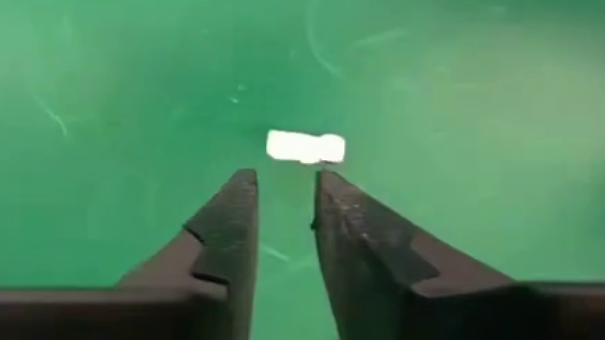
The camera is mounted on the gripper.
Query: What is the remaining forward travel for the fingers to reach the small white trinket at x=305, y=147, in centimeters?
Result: ~10.0 centimeters
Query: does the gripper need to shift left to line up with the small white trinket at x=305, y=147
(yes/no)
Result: No
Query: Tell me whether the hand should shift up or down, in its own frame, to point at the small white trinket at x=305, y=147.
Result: Down
